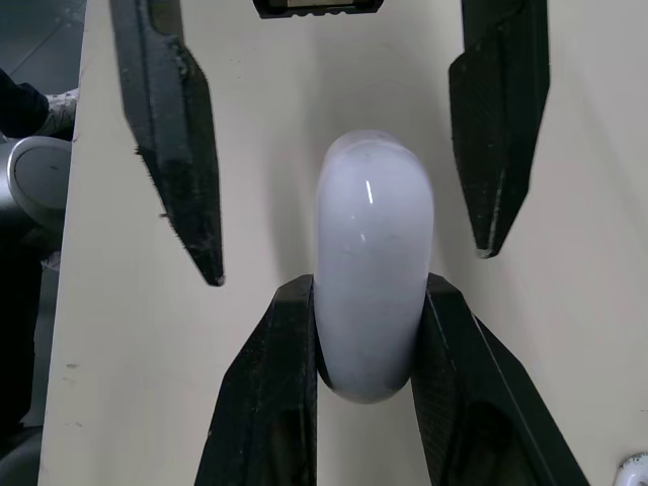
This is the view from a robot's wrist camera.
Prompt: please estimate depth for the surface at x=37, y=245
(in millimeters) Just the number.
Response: 344

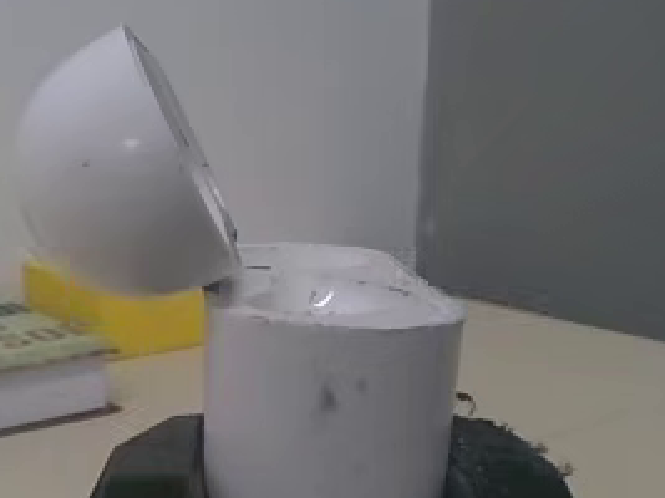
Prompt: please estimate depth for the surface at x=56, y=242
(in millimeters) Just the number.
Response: 75

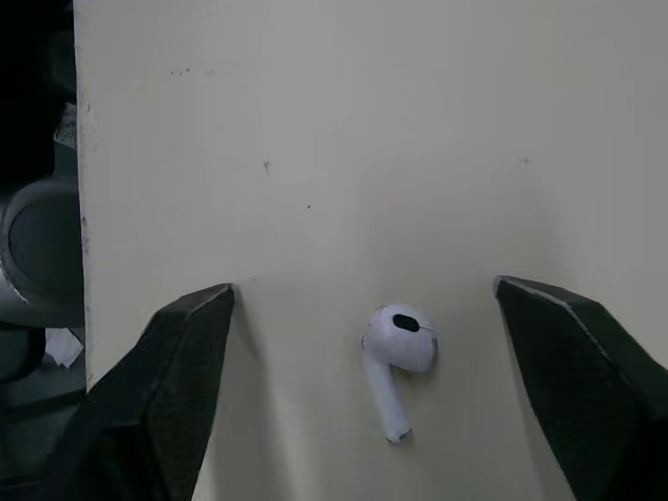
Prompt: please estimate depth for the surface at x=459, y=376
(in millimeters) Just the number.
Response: 99

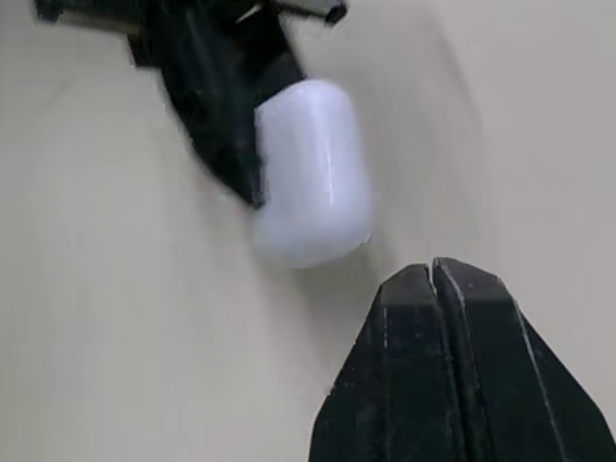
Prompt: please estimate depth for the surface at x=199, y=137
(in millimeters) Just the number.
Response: 206

